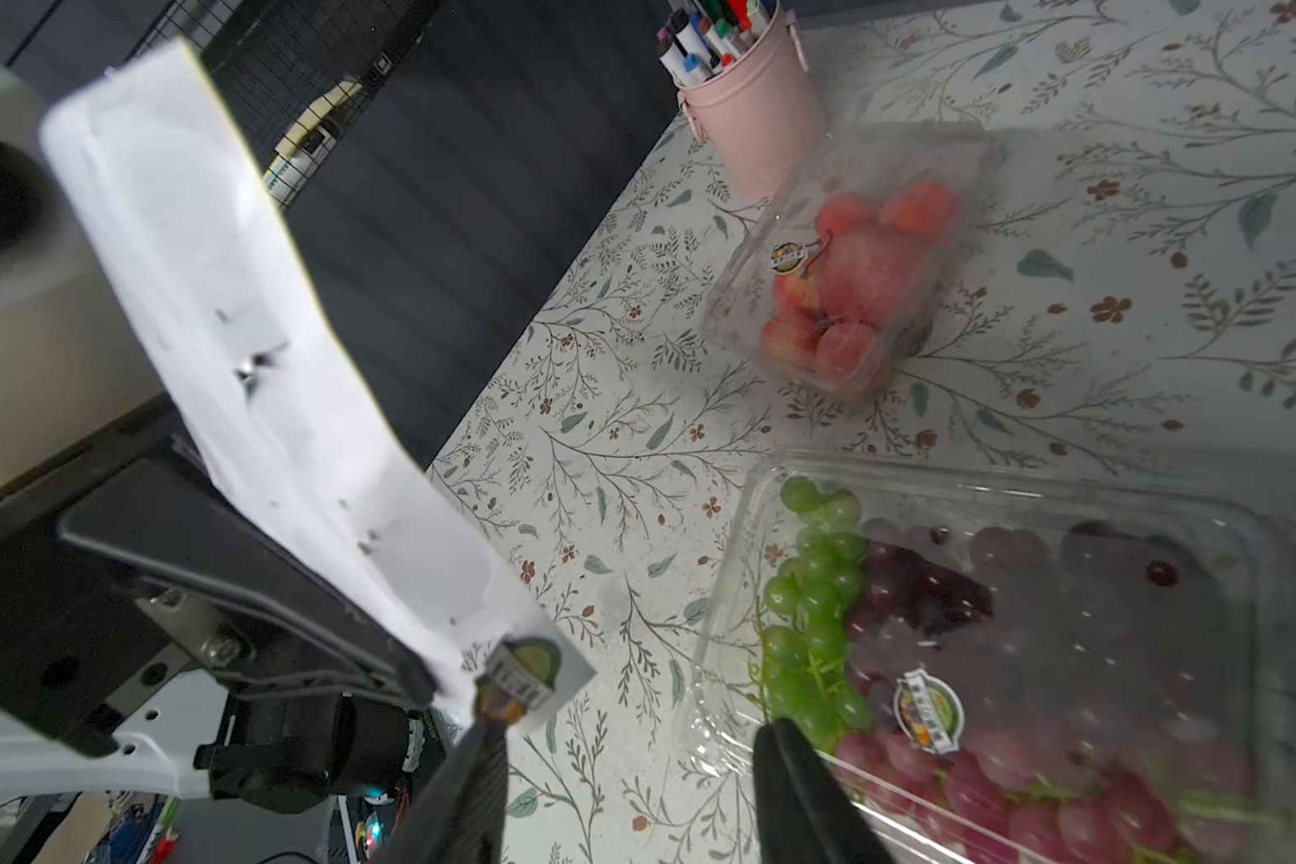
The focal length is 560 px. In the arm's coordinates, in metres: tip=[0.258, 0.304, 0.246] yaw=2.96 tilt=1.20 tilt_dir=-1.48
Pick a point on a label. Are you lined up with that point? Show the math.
Label: at (926, 710)
Where the gripper would land if lowered vertically: (918, 834)
Gap right in the picture: about 0.024 m
Gap up in the picture: about 0.029 m
Picture right, in the arm's axes = (cos(yaw), sin(yaw)) = (cos(2.96), sin(2.96)) = (-0.984, 0.181)
Picture up, in the arm's axes = (-sin(yaw), cos(yaw)) = (-0.181, -0.984)
Move = gap right * picture right + gap up * picture up = 0.024 * (-0.984, 0.181) + 0.029 * (-0.181, -0.984) = (-0.029, -0.024) m
Target = tip + move = (0.258, 0.304) + (-0.029, -0.024) = (0.229, 0.280) m
Distance to move = sqrt((-0.029)^2 + (-0.024)^2) = 0.038 m
Lined up (within 0.02 m)? 0.038 >= 0.02, so no
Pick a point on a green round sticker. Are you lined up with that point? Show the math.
Green round sticker: at (524, 672)
Where the gripper would land if lowered vertically: (918, 834)
Gap right in the picture: about -0.022 m
Gap up in the picture: about 0.013 m
Picture right, in the arm's axes = (cos(yaw), sin(yaw)) = (cos(2.96), sin(2.96)) = (-0.984, 0.181)
Picture up, in the arm's axes = (-sin(yaw), cos(yaw)) = (-0.181, -0.984)
Move = gap right * picture right + gap up * picture up = -0.022 * (-0.984, 0.181) + 0.013 * (-0.181, -0.984) = (0.019, -0.017) m
Target = tip + move = (0.258, 0.304) + (0.019, -0.017) = (0.277, 0.287) m
Distance to move = sqrt(0.019^2 + (-0.017)^2) = 0.025 m
Lined up (within 0.02 m)? 0.025 >= 0.02, so no
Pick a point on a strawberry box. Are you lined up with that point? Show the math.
Strawberry box: at (856, 260)
Where the gripper would land if lowered vertically: (918, 834)
Gap right in the picture: about 0.047 m, after correcting for the viewing angle (in raw pixels, the point is left of the landing spot)
Gap up in the picture: about 0.257 m
Picture right, in the arm's axes = (cos(yaw), sin(yaw)) = (cos(2.96), sin(2.96)) = (-0.984, 0.181)
Picture up, in the arm's axes = (-sin(yaw), cos(yaw)) = (-0.181, -0.984)
Move = gap right * picture right + gap up * picture up = 0.047 * (-0.984, 0.181) + 0.257 * (-0.181, -0.984) = (-0.093, -0.244) m
Target = tip + move = (0.258, 0.304) + (-0.093, -0.244) = (0.165, 0.060) m
Distance to move = sqrt((-0.093)^2 + (-0.244)^2) = 0.261 m
Lined up (within 0.02 m)? 0.261 >= 0.02, so no
